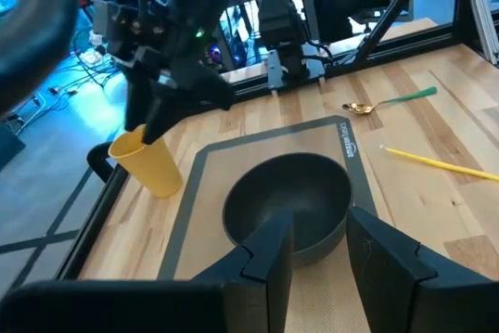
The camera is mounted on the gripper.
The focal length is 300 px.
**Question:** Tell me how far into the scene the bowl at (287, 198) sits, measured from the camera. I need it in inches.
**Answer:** 16.0 in

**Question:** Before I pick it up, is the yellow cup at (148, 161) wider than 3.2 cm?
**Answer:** yes

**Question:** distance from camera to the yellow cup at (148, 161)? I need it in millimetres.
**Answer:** 462 mm

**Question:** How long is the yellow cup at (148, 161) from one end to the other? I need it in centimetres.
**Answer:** 12.4 cm

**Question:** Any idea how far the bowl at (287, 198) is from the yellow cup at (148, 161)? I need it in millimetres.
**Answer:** 229 mm

